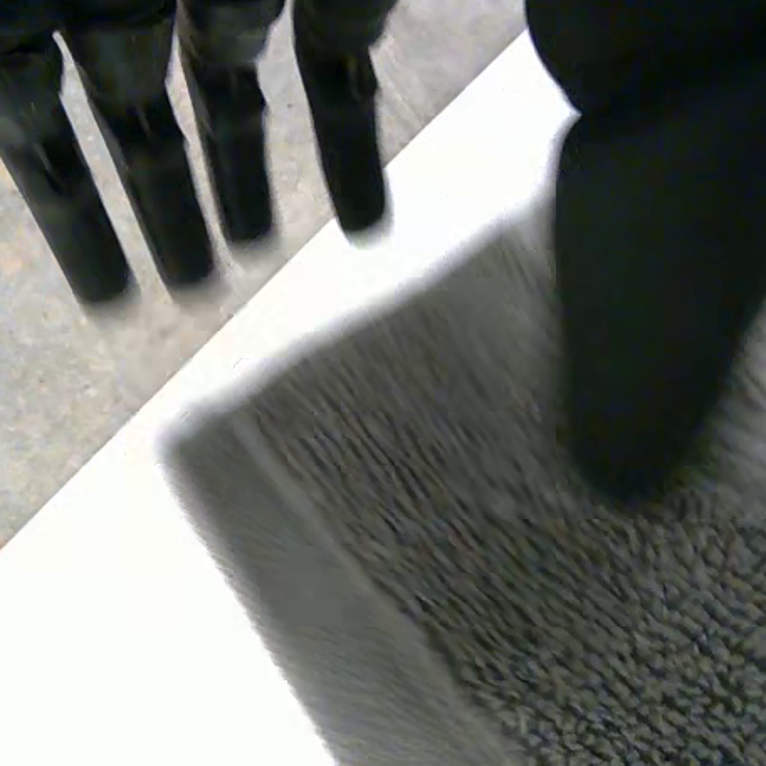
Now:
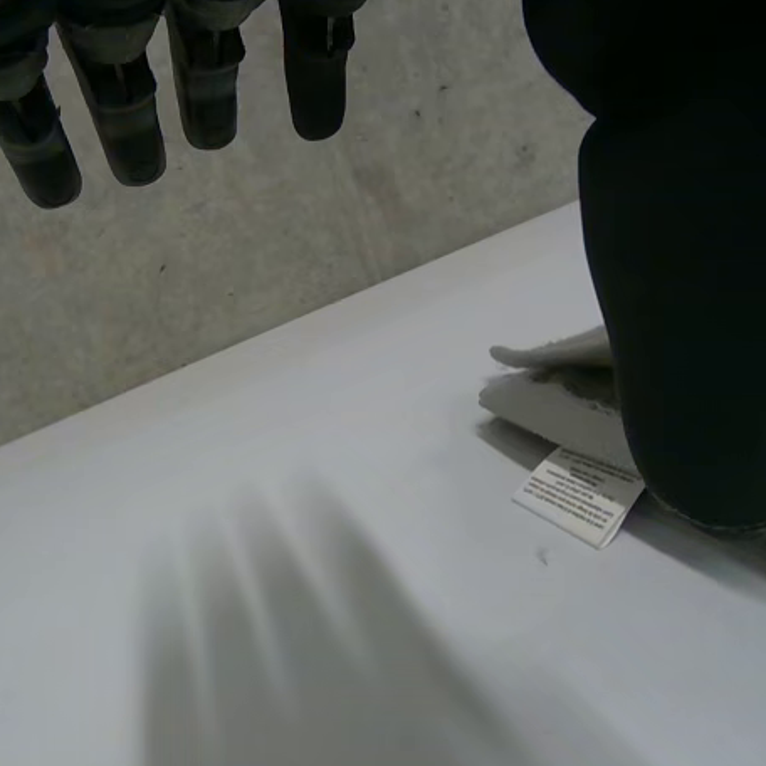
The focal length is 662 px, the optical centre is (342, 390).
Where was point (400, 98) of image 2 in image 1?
out of view
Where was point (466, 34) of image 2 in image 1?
out of view
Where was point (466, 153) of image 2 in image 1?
out of view
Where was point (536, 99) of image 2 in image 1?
out of view
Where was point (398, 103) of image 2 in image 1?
out of view
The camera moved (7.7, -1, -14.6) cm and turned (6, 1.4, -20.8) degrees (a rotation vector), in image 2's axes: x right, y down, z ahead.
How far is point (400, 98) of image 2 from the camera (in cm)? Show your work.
Same point in image 1: out of view, so can't triangulate
Depth by eye ≈ 68.1 cm
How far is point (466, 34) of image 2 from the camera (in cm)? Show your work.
Same point in image 1: out of view, so can't triangulate
Depth by eye ≈ 68.5 cm
